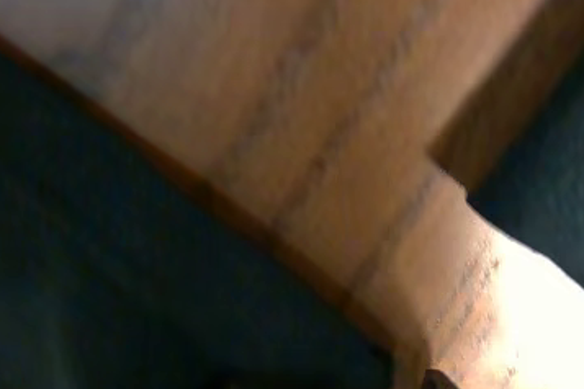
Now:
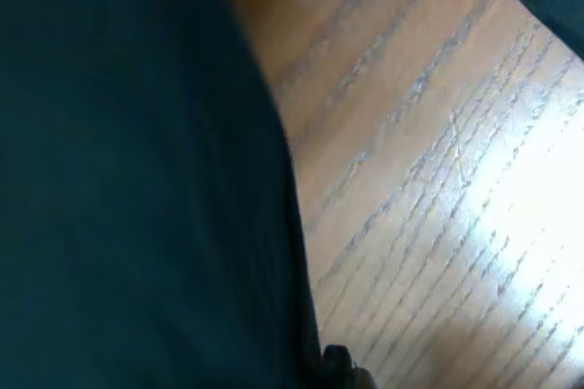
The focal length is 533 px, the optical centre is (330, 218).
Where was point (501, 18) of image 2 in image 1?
[450, 230]
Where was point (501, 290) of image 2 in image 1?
out of view
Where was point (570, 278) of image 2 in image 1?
out of view
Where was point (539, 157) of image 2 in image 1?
out of view
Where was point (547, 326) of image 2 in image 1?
out of view
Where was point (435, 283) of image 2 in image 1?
out of view
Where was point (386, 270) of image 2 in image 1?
out of view
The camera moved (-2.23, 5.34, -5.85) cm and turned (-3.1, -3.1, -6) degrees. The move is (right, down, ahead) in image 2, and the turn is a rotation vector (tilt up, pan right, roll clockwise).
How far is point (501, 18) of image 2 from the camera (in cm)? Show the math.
Match in image 1: (450, 230)
Lens distortion: small
Corrected for the turn = (450, 230) rotated by (3.1, 3.1, 6) degrees = (480, 215)
Disparity in y = 215 - 18 = 197 px
Pixels from centre = 215 - 218 = -3 px
Depth = (focal length × move down - pixels from centre × move ahead) / disparity = (533 × 5.34 - (-3) × (-5.85)) / 197 = (2846.22 - 17.55) / 197 = 2828.67 / 197 = 14.4 cm
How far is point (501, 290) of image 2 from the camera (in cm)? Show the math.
Match in image 1: out of view, so can't triangulate
Estimated depth ≈ 17.8 cm
